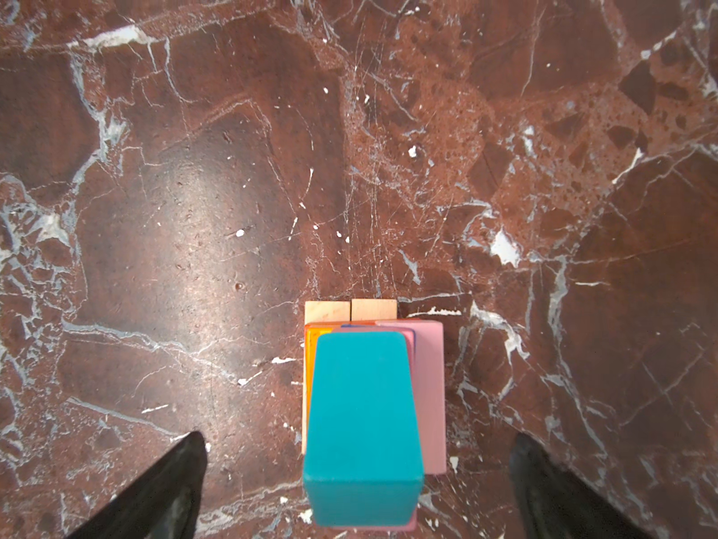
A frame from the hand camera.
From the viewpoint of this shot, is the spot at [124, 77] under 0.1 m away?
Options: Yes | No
No
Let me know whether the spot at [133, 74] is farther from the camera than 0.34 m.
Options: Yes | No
No
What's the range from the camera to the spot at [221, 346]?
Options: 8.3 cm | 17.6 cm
17.6 cm
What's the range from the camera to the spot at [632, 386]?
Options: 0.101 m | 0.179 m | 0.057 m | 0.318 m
0.179 m
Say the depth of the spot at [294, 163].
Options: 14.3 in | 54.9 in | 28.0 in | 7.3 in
7.3 in
